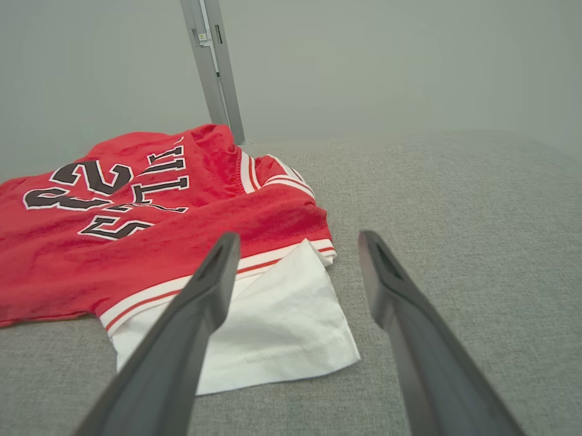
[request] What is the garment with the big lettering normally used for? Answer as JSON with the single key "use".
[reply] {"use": "wearing on the upper body"}
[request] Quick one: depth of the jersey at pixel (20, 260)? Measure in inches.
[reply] Close to 9.0 in.
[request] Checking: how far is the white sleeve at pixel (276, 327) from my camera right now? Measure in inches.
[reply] I'd say 6.5 in.
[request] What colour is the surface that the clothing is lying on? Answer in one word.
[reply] Grey
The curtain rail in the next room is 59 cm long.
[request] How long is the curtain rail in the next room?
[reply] 59 cm
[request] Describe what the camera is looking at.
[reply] A red garment with black and white lettering and striped trim is lying loosely on a flat surface, with a white piece of fabric showing at its edge. Two dark gripper fingers reach in from the bottom, and a plain wall with a metal post stands behind.
